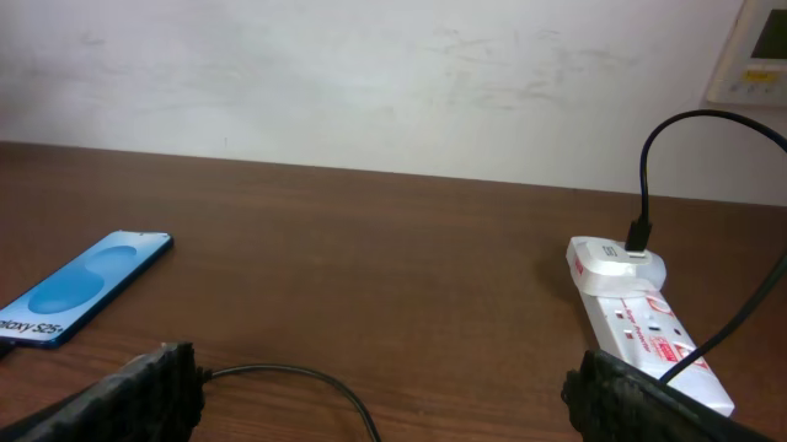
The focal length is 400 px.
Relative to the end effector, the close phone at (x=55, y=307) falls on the left.
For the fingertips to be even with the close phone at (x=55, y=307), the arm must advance 19.8 cm.
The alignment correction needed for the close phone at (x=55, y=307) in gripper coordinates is 28.3 cm left and 13.5 cm down.
